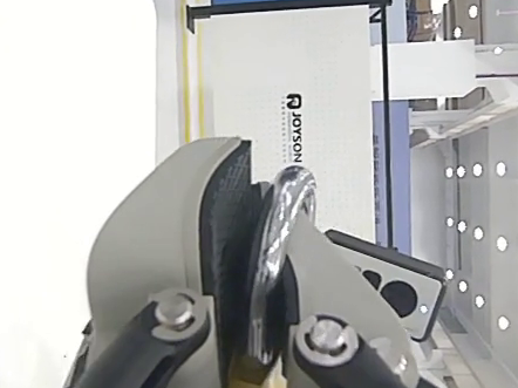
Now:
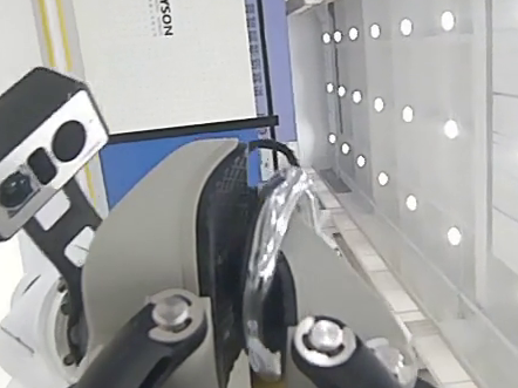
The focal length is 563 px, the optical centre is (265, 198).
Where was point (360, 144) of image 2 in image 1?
[479, 283]
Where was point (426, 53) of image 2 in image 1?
out of view
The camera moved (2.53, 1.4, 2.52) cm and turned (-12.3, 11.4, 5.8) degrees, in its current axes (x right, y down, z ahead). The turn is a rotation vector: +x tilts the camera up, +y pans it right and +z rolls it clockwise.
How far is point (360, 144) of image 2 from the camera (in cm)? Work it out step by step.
In image 1: (479, 283)
Lens distortion: small
With the camera's turn undone = (479, 283) rotated by (12.3, -11.4, -5.8) degrees = (358, 145)
Shift in x = 358 - 360 = -2 px, too small to triangulate
Estimated depth: about 856.8 cm
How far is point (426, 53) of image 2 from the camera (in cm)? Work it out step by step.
In image 1: out of view, so can't triangulate
Estimated depth: about 734.1 cm
